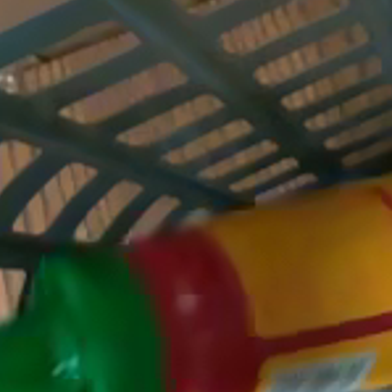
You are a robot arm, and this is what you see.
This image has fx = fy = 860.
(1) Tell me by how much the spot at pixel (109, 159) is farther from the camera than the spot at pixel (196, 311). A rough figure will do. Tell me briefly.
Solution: Around 3 cm, I think.
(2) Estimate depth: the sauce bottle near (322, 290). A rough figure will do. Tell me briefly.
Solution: Roughly 19 cm from the viewpoint.
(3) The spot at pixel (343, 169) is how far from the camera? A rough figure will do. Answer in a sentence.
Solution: It's about 28 cm away.
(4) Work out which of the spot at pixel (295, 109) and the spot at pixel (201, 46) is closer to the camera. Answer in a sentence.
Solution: I'd say the spot at pixel (201, 46).
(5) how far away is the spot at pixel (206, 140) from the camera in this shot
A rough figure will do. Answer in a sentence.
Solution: That's 22 cm.
